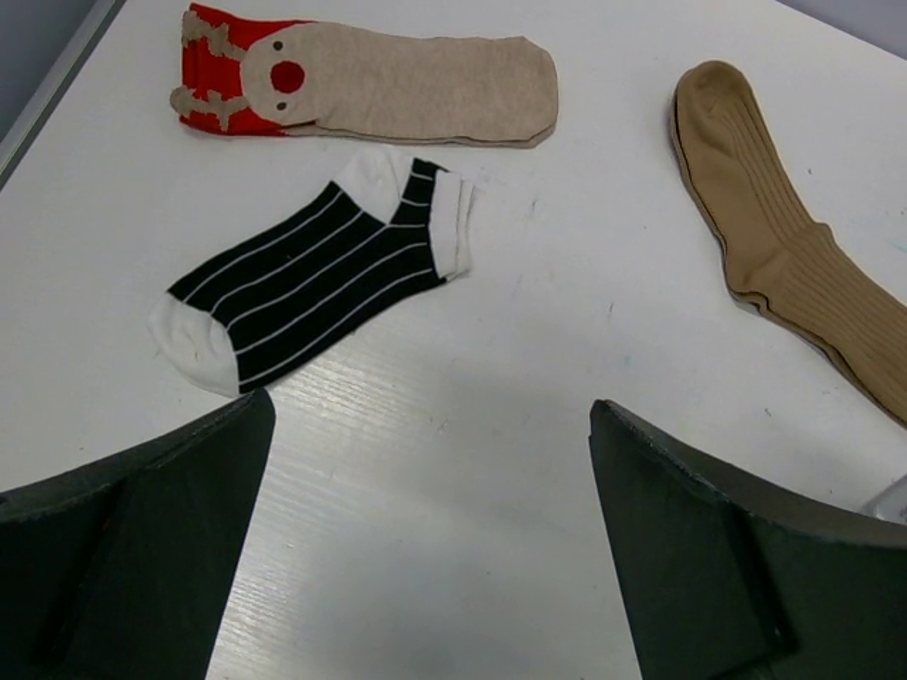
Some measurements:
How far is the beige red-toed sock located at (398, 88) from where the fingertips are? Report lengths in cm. 28.6 cm
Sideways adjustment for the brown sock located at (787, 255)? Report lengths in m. 0.238 m to the right
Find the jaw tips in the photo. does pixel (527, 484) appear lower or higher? lower
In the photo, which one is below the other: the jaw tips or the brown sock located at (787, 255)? the jaw tips
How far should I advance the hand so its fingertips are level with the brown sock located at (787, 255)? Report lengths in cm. 21.5 cm
